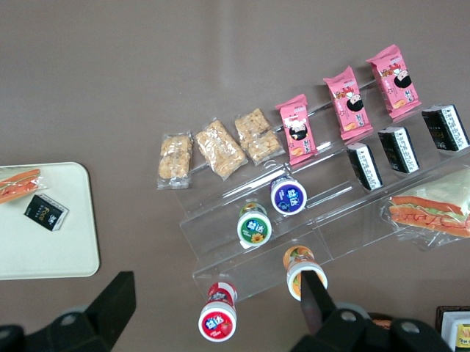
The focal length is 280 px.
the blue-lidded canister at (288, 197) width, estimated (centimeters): 5.5
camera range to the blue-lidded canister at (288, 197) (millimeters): 443
